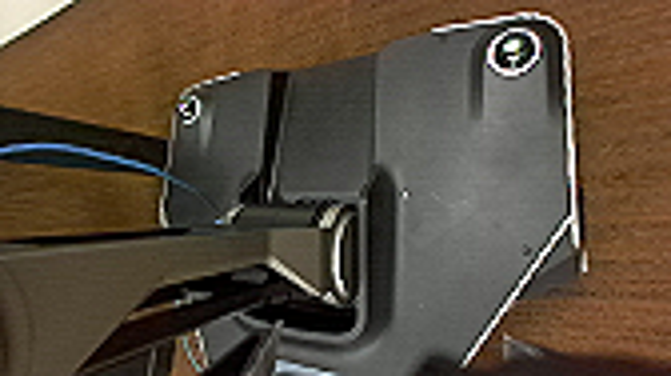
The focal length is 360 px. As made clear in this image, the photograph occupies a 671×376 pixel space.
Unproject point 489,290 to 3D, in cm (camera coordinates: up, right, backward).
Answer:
(-11.4, 17.1, -40.0)

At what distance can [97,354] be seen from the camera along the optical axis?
21.4cm

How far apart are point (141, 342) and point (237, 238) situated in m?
0.100

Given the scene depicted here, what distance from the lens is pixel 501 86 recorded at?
0.429 m

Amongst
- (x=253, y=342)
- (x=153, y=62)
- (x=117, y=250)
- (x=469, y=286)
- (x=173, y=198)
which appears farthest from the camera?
(x=153, y=62)

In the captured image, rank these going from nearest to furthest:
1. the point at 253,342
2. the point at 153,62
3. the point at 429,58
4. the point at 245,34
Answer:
the point at 253,342, the point at 429,58, the point at 245,34, the point at 153,62

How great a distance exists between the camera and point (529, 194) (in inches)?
15.83

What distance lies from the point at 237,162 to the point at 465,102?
1.189 ft

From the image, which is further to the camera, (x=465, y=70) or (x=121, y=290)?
(x=465, y=70)

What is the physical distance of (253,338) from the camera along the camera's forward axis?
13.6cm

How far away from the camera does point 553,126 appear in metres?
0.403

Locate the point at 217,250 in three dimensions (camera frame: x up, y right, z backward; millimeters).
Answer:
(-49, -92, -282)

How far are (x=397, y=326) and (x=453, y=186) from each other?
18.2 cm

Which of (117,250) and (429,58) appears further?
(429,58)

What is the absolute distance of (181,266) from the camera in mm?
248

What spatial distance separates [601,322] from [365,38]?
0.658 meters

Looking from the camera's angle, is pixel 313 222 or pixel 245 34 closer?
pixel 313 222

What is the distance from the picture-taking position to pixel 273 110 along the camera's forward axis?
1.979 ft

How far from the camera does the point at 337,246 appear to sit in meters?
0.402

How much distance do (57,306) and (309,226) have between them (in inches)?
10.34

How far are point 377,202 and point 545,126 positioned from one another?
210 mm

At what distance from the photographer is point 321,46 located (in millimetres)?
826

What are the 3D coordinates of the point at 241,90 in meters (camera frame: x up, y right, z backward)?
(0.169, -0.162, -0.626)
